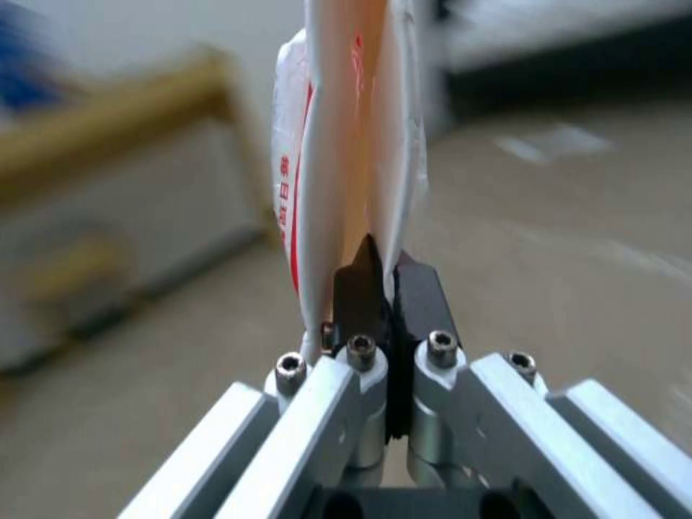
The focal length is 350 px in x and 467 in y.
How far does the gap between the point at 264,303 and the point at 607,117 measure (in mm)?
1592

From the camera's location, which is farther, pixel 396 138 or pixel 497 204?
pixel 497 204

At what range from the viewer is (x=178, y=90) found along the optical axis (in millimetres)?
1792

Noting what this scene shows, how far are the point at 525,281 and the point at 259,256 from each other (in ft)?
3.844

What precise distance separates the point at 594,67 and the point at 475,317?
152.9cm

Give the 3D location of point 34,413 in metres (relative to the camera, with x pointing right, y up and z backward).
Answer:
(-1.130, -0.418, -1.267)

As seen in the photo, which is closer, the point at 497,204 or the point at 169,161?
the point at 497,204

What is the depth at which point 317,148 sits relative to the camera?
10.9cm

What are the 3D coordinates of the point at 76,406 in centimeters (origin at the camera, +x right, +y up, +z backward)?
(-94.1, -38.4, -121.2)

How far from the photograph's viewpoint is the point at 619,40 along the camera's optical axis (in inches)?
64.75

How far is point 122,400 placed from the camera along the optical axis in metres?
1.147

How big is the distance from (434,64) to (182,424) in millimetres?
2399

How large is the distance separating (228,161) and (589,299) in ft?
6.195

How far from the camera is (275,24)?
2.115 metres

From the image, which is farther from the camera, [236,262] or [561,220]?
[236,262]

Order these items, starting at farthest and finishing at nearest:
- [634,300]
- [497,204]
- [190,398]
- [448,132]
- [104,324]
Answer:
[448,132], [104,324], [497,204], [190,398], [634,300]

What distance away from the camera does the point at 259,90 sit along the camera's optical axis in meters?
2.119

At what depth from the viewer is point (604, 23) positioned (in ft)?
5.435

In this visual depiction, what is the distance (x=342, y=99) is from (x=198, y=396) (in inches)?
42.34

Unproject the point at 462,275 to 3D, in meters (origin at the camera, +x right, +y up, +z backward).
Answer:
(0.347, -0.036, -1.056)

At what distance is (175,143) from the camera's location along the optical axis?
1966mm

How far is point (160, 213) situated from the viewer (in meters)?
1.962

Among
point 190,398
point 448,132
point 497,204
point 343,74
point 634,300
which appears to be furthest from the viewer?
point 448,132
